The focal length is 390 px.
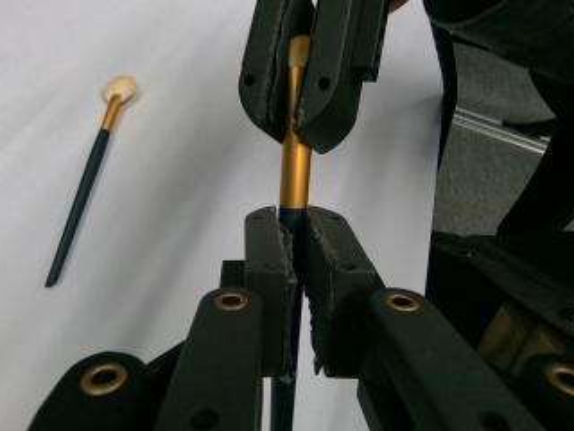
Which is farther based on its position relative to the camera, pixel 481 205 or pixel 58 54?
pixel 481 205

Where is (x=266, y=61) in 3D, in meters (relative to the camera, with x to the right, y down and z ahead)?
(-0.005, -0.038, 0.095)

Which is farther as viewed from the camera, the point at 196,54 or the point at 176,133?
the point at 196,54

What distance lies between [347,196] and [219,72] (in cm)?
14.6

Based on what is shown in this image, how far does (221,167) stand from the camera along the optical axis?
261 mm

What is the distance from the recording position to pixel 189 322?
8.03 inches

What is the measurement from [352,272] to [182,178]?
19.6 cm

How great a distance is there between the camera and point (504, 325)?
336 mm

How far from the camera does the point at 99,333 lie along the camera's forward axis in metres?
0.19

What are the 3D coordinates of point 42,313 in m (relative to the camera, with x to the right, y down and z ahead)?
(-0.127, 0.051, 0.192)

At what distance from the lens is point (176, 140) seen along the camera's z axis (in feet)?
0.88

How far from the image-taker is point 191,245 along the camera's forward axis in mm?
227

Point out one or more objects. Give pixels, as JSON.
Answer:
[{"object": "brush", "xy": [295, 171]}]

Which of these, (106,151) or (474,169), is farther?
(474,169)

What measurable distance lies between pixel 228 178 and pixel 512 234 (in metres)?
0.41

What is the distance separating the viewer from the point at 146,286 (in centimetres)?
20.9

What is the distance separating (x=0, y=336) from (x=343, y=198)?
21.1cm

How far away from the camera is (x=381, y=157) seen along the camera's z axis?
29.3 cm
